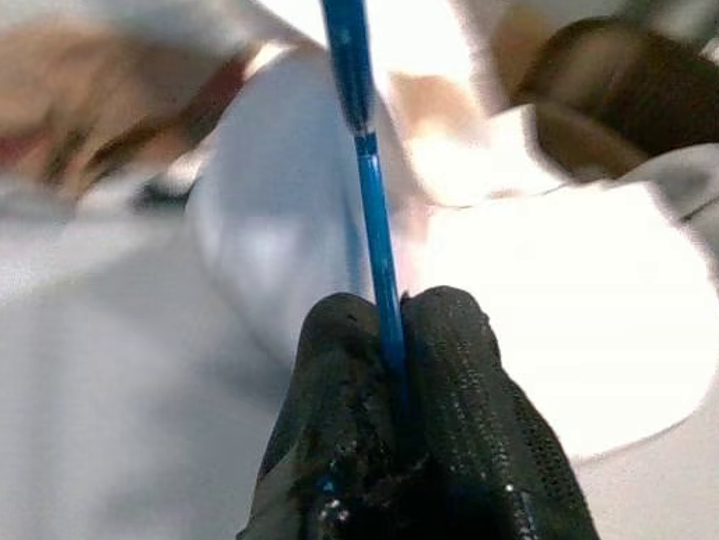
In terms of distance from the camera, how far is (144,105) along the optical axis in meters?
0.278

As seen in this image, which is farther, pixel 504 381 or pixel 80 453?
pixel 80 453

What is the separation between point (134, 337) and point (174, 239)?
0.221ft

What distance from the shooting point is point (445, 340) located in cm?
7.5

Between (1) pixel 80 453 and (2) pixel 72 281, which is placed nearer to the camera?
(1) pixel 80 453

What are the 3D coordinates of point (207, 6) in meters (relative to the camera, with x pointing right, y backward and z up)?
(-0.071, -0.263, 0.123)

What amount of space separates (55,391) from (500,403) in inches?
7.74

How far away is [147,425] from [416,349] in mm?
172

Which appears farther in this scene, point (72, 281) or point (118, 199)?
point (118, 199)

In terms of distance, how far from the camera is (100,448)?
0.201m

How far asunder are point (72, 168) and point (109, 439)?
136 mm

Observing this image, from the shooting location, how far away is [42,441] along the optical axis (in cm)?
19.5

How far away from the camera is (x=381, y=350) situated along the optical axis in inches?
3.10

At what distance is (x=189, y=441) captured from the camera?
0.716ft

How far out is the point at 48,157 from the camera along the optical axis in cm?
25.8

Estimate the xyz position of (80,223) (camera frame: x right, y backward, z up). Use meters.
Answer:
(-0.135, -0.273, 0.023)

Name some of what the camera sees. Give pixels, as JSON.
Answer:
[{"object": "thin blue hanger rod", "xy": [364, 158]}]

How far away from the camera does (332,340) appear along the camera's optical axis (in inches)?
3.03
